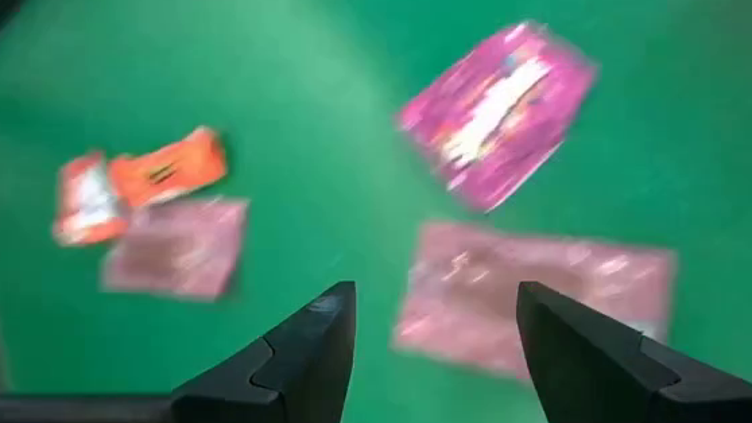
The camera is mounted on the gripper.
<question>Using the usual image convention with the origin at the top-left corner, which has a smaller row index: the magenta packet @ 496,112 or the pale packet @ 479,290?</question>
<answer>The magenta packet.</answer>
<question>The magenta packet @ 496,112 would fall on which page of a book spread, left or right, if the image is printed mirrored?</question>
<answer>Left.</answer>
